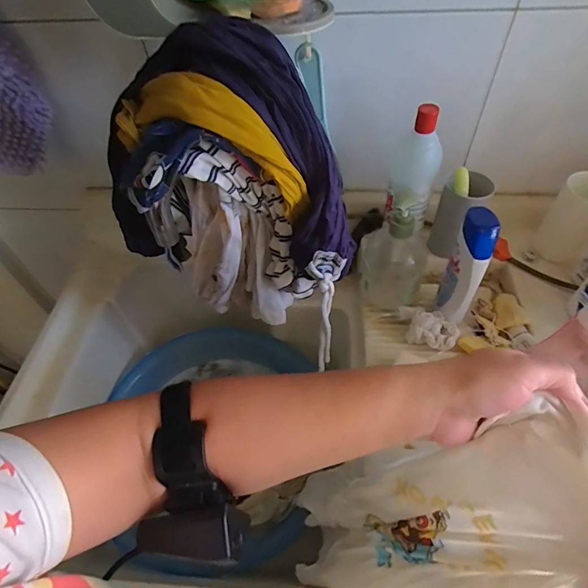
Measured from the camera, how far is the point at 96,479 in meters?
0.241

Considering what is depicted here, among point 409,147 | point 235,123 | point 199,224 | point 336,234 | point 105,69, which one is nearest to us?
point 235,123

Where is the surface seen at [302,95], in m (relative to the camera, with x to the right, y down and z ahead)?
(0.007, -0.158, 0.314)

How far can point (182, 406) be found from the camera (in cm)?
27.8

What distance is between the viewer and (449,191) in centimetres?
53.1

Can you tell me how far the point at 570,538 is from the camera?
0.844ft

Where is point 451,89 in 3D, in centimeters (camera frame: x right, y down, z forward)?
(21.3, -27.7, 53.3)

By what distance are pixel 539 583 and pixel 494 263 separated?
1.406 ft

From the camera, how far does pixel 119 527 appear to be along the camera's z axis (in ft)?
0.856

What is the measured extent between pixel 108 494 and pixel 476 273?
0.418 meters

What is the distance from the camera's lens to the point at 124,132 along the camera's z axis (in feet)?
1.077

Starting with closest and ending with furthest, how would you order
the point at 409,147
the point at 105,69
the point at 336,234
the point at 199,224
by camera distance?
1. the point at 336,234
2. the point at 199,224
3. the point at 409,147
4. the point at 105,69

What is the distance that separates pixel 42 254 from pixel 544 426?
91.6 centimetres

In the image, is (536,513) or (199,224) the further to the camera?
(199,224)

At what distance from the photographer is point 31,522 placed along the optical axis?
20.1 centimetres

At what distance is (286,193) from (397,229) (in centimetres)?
20.5

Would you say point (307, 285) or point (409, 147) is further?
point (409, 147)

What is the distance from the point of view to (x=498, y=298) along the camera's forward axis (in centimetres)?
56.6

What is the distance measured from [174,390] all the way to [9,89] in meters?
0.479

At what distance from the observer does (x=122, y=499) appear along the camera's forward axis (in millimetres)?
251

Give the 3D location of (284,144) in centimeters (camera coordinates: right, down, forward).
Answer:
(-0.8, -12.5, 32.7)

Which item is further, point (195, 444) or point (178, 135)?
point (178, 135)

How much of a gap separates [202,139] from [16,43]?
0.397 m
